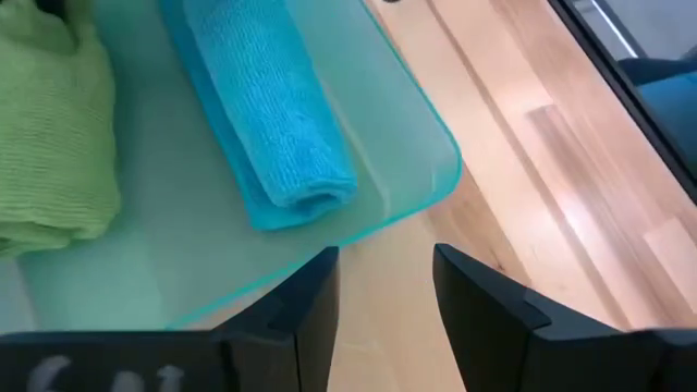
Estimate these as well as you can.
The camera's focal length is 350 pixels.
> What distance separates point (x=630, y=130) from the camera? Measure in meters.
Looks like 0.249 meters.
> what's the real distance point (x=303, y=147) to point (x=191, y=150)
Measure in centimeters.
About 7.5 centimeters, straight-line.
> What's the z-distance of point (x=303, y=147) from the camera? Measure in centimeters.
15.7 centimeters or so.
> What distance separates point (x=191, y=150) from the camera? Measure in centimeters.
That's 19.2 centimeters.
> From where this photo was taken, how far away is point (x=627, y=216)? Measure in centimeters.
I'd estimate 22.5 centimeters.
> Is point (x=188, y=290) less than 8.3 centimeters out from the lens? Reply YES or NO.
NO.
